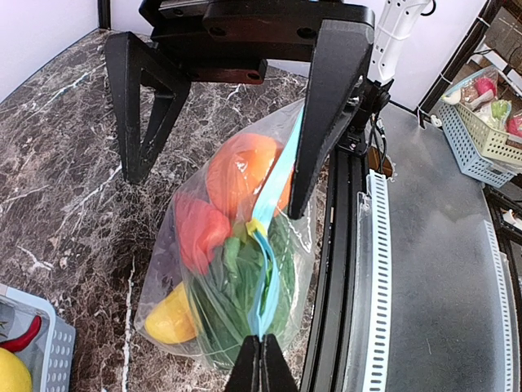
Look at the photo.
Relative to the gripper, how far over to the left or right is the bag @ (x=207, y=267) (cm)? Just about 3.3 cm left.
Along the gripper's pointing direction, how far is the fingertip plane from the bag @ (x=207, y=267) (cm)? That'd be 7.9 cm.
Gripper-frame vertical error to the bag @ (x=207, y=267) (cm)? You'd move 2.5 cm down.
